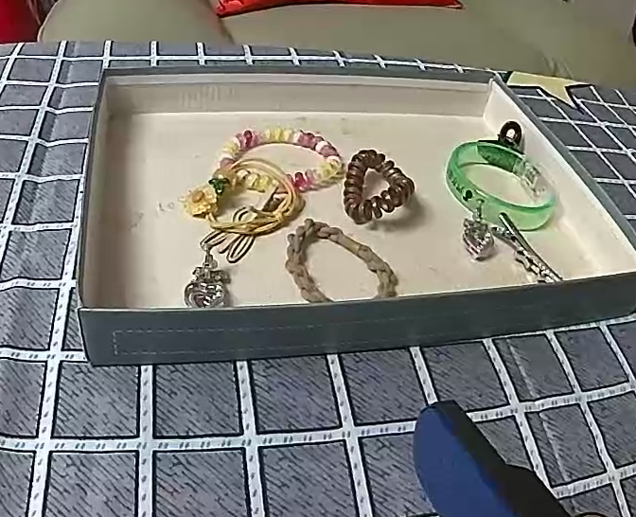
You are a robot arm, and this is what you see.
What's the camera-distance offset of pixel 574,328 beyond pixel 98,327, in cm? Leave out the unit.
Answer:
8.1
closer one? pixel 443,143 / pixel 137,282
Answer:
pixel 137,282
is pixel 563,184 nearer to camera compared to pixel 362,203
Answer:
No
